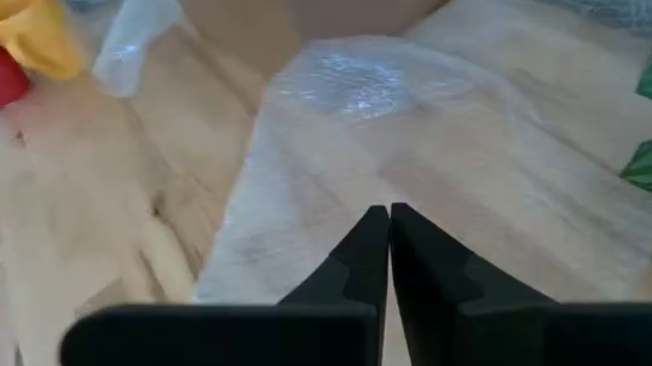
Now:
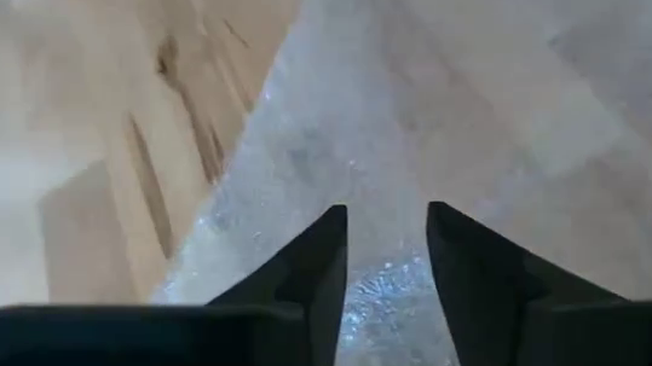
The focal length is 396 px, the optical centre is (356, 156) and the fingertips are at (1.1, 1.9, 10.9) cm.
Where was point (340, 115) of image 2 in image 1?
[270, 224]
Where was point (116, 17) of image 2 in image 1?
[118, 182]
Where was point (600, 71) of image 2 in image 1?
[402, 184]
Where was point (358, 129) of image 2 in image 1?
[281, 231]
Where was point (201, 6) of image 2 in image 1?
[178, 170]
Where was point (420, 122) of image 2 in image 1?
[312, 222]
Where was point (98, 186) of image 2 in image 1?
[118, 295]
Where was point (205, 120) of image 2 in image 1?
[188, 241]
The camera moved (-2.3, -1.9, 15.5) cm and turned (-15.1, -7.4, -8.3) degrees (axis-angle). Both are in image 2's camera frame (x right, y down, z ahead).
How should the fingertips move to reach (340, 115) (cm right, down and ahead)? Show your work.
Match in image 1: (270, 224)
Lens distortion: small, but the parallax is too slight for a reliable depth
Depth by eye: about 19.2 cm
Right of the camera = (x - centre x) * depth / focal length = (340 - 356) * 19.2 / 396 = -0.8 cm
Down from the camera = (y - centre y) * depth / focal length = (115 - 156) * 19.2 / 396 = -2.0 cm
Offset = (right, down, depth) - fingertips = (-0.8, -2.0, 19.2) - (1.1, 1.9, 10.9) = (-1.9, -3.9, 8.3) cm
Would the fingertips close on that exact spot? no
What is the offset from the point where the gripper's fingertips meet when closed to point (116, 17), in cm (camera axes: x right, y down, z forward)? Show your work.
Match in image 1: (118, 182)
Lens distortion: small
With the camera's turn undone = (118, 182) rotated by (15.1, 7.4, 8.3) degrees = (184, 48)
Shift in x = 184 - 116 = 68 px
Pixels from centre = 184 - 356 = -172 px
Depth = (focal length * move right - pixels from centre * move ahead) / shift = (396 * (-2.3) - (-172) * 15.5) / 68 = (-910.8 - (-2666)) / 68 = 1755.2 / 68 = 25.8 cm
Right of the camera: about -15.8 cm
Down from the camera: about -9.2 cm
Offset = (right, down, depth) - fingertips = (-15.8, -9.2, 25.8) - (1.1, 1.9, 10.9) = (-16.9, -11.1, 14.9) cm
Would the fingertips close on that exact spot? no
